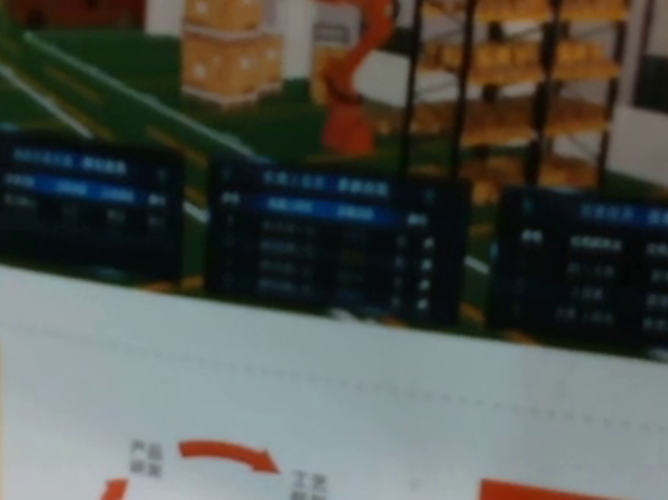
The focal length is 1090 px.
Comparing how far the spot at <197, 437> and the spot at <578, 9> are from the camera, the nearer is the spot at <578, 9>.
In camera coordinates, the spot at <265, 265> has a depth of 5.2 inches.
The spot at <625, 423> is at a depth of 5.0 inches.
